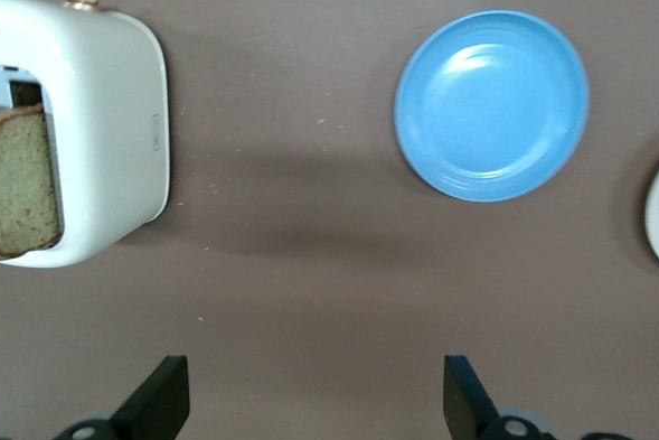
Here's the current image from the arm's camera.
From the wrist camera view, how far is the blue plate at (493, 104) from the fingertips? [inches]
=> 15.2 in
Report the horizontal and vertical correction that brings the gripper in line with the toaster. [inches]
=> Left by 7.6 in, up by 3.7 in
